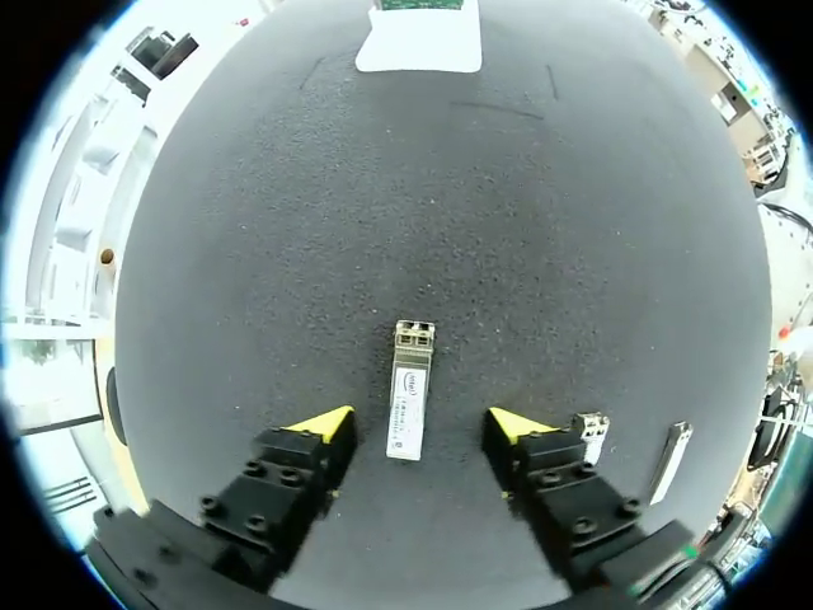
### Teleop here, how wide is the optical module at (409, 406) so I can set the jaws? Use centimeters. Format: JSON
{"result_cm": 1.4}

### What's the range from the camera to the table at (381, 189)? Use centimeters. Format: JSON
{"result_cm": 11.2}

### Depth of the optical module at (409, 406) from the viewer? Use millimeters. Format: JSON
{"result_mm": 99}

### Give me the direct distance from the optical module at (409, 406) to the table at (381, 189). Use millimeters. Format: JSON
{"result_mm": 94}

